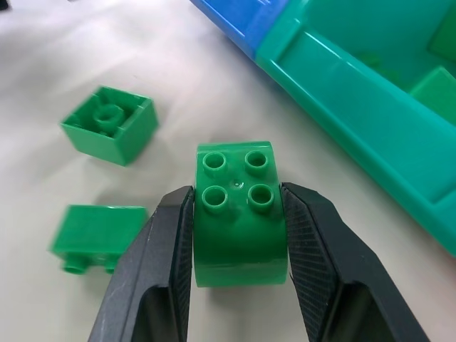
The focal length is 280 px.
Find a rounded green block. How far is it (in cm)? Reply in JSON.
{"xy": [238, 213], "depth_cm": 9.3}
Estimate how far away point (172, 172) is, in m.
0.138
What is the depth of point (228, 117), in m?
0.160
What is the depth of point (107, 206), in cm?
10.8
